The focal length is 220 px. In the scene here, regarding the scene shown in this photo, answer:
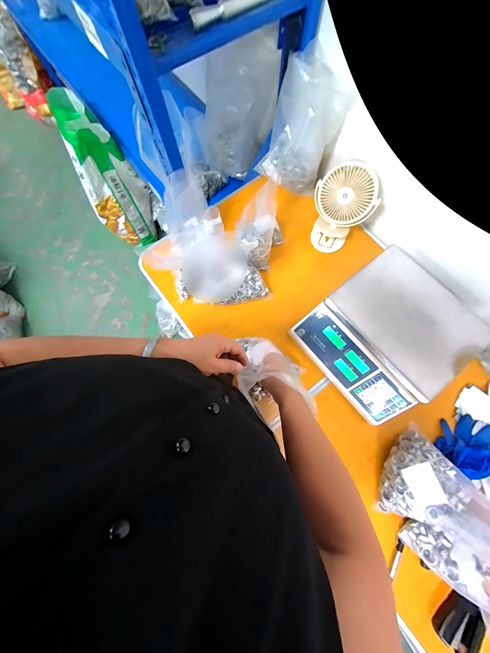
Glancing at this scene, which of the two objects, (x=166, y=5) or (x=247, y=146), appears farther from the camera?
(x=247, y=146)

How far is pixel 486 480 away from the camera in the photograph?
1.570 feet

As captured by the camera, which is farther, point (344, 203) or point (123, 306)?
point (123, 306)

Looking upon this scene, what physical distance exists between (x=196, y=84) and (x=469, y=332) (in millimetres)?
937

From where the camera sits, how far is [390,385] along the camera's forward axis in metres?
0.472

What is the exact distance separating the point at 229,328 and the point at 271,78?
2.279 feet

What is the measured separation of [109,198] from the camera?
1.093 m

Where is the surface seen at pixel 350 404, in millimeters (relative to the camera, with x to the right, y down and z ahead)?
(255, 189, 530)

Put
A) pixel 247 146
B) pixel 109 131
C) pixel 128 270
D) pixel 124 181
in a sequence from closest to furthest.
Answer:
pixel 247 146, pixel 109 131, pixel 124 181, pixel 128 270

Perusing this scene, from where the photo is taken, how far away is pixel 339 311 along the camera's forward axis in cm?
49.7

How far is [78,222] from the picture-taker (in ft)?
4.986

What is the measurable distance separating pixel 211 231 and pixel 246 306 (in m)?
0.218

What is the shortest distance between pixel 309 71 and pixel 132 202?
101.1 centimetres

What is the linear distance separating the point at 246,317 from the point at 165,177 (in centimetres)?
43.7

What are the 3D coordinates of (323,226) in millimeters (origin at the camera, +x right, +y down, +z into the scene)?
(220, -281, 619)

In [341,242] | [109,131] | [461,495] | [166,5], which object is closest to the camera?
[166,5]

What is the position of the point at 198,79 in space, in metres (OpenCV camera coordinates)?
(-0.131, -0.695, 0.620)

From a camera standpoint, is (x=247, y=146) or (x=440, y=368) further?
(x=247, y=146)

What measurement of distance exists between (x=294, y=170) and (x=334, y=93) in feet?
0.526

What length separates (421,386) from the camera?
1.448ft

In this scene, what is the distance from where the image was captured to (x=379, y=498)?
0.480 m

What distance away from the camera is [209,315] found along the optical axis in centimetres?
60.9

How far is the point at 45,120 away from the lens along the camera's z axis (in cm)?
167.3
